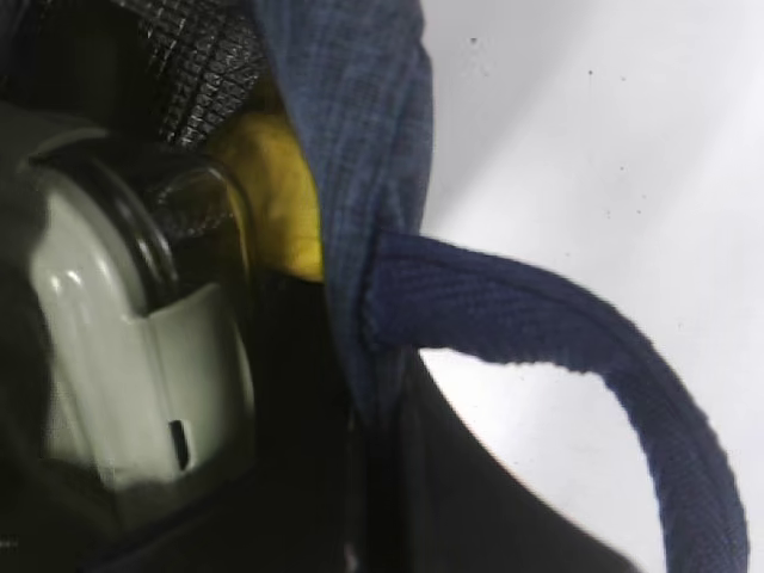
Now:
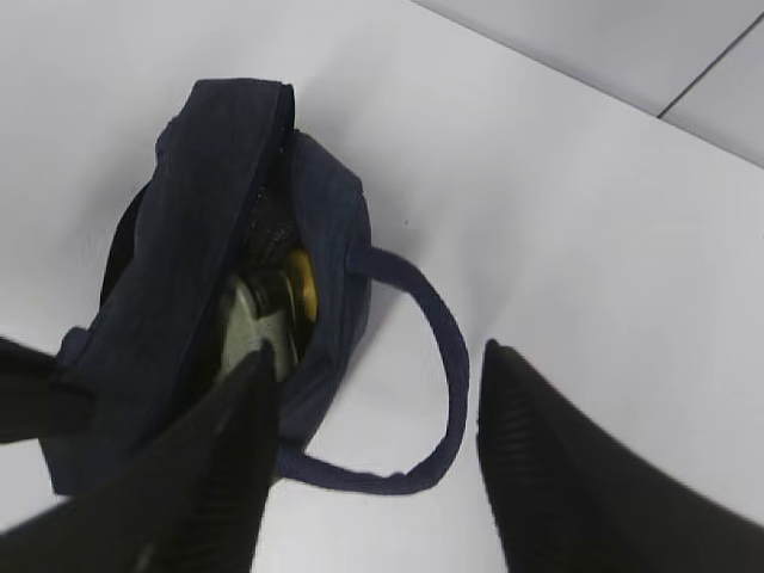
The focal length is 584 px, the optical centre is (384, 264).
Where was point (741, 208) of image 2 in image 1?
out of view
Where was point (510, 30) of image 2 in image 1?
out of view
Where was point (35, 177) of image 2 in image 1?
out of view
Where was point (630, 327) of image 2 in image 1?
out of view
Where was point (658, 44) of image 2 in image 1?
out of view
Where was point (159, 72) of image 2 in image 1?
out of view
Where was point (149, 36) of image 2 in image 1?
out of view
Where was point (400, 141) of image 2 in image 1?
out of view
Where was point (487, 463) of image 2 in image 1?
on the gripper
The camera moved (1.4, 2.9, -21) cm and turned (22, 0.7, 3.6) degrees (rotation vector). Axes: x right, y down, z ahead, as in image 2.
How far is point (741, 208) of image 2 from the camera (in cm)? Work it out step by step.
Match in image 1: out of view, so can't triangulate
Estimated depth ≈ 48.0 cm
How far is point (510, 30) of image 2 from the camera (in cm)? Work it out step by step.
Match in image 1: out of view, so can't triangulate
Estimated depth ≈ 50.9 cm
